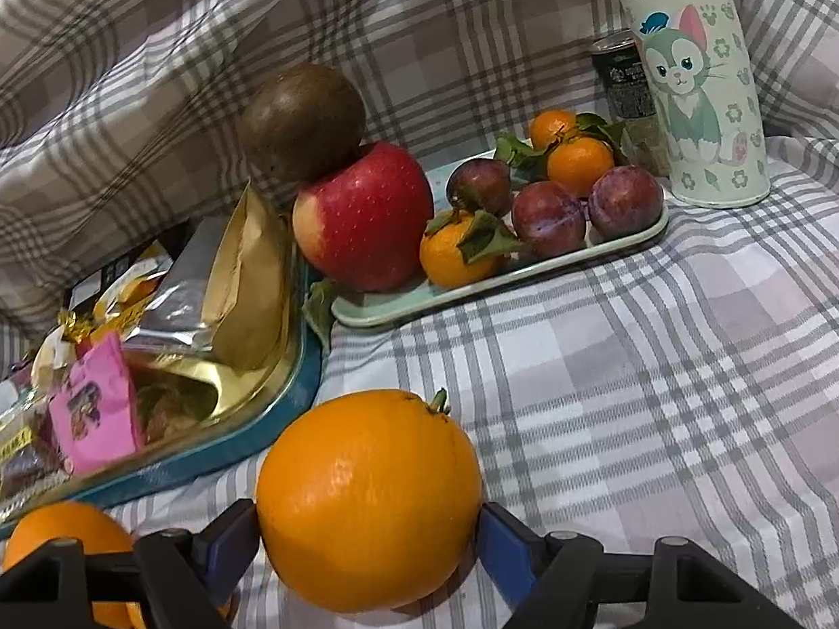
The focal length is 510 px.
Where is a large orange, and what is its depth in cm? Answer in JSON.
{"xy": [367, 504], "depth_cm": 11.6}
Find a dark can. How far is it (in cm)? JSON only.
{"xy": [626, 87], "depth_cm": 23.7}
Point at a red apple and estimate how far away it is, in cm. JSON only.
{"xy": [364, 218], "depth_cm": 23.1}
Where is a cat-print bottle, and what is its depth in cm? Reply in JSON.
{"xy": [691, 70], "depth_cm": 17.1}
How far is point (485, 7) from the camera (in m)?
0.232
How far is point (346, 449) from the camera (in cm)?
12.2
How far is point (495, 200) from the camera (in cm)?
25.0
